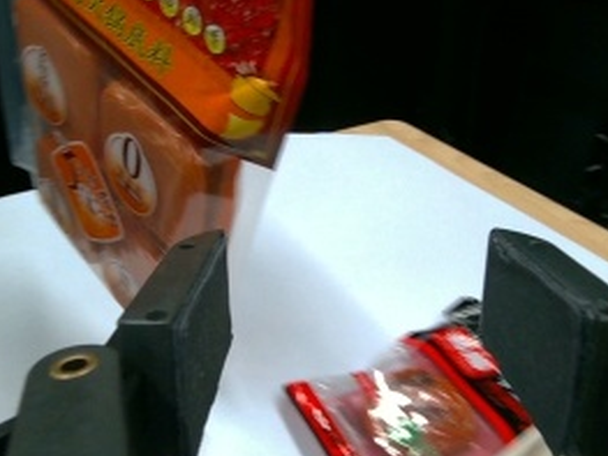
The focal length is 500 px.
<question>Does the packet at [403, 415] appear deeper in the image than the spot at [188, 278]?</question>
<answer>Yes</answer>
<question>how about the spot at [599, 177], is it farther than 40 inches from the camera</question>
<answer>Yes</answer>
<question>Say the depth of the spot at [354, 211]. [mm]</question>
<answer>494 millimetres</answer>
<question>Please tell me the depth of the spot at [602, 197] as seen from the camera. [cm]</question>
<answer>171.0 centimetres</answer>
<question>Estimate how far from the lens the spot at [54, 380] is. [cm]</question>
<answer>6.2 centimetres</answer>
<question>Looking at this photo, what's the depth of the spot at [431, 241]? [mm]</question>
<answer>450 millimetres</answer>
